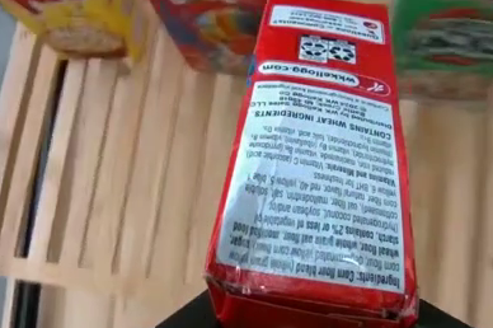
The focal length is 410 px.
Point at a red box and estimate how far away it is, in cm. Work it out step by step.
Position in the image: (299, 318)
Endpoints: (217, 209), (407, 194)
Span in pixels = sqrt((407 - 217)^2 + (209 - 194)^2) = 191 px
True span: about 3.9 cm
Depth = focal length * true span / span in pixels = 410 * 3.9 / 191 = 8.4 cm
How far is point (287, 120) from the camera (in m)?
0.09
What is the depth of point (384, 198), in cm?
8.5
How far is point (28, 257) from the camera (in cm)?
31.2
